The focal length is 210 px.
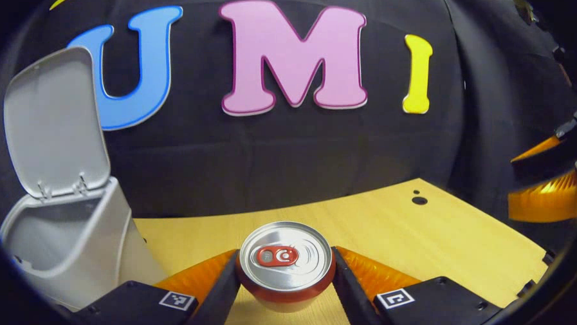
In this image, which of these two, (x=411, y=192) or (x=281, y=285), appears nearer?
(x=281, y=285)

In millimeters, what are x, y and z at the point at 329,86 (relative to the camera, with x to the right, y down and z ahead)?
(99, -209, 464)

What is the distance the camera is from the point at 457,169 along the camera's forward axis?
2.367 feet

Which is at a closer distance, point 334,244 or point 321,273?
point 321,273

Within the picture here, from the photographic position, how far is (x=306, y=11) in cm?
36.7

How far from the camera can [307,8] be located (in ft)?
1.19

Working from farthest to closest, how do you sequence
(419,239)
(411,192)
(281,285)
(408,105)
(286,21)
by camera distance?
(411,192) → (408,105) → (419,239) → (286,21) → (281,285)

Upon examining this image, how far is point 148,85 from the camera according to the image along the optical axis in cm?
35.6

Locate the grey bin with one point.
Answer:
(67, 241)

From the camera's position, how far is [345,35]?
411 mm

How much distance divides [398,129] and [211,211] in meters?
0.65

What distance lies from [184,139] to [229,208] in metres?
0.27

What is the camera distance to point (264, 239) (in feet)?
0.41

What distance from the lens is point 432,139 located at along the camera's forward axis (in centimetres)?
63.9

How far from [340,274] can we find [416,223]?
1.692ft

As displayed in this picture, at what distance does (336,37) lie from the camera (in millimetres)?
409

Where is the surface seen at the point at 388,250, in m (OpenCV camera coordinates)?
(0.238, 0.238, 0.408)

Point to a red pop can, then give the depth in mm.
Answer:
[286,268], 107 mm

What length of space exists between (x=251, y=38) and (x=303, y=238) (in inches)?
17.79
